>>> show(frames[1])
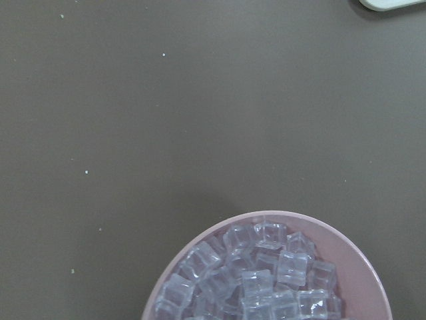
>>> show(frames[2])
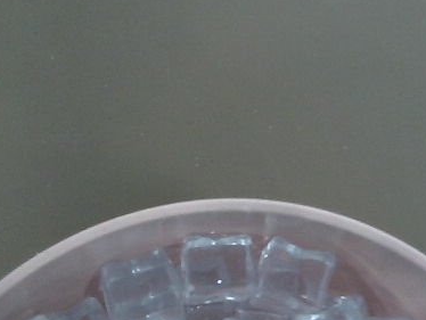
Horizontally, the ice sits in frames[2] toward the right.
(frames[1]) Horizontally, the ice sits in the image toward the right.
